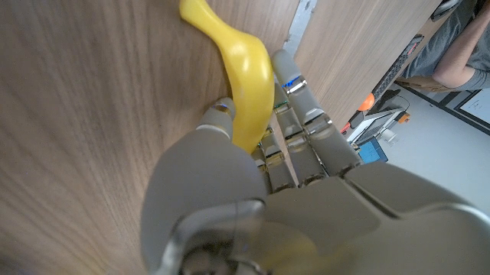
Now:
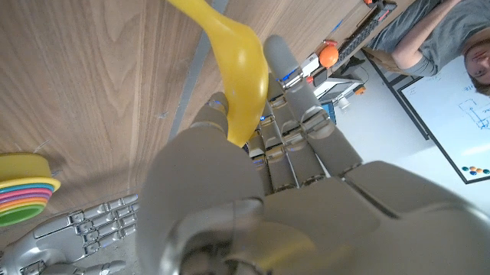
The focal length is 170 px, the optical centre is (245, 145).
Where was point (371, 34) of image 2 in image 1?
[402, 67]
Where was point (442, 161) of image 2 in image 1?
out of view
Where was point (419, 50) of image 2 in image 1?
[467, 65]
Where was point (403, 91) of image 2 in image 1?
[462, 107]
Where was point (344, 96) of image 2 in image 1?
[386, 128]
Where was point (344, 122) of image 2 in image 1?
[396, 155]
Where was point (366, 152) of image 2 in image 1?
hidden
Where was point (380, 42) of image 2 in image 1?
[412, 70]
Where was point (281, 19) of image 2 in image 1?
[325, 99]
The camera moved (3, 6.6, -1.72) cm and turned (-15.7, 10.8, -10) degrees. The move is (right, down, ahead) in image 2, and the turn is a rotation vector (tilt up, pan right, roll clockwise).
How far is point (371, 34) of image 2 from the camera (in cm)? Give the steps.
Same point in image 1: (402, 67)
Lens distortion: small, but non-square pixels can throw off triangulation
Depth ≈ 83.6 cm
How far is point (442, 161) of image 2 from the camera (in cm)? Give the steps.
Same point in image 1: out of view, so can't triangulate
Depth ≈ 150.3 cm
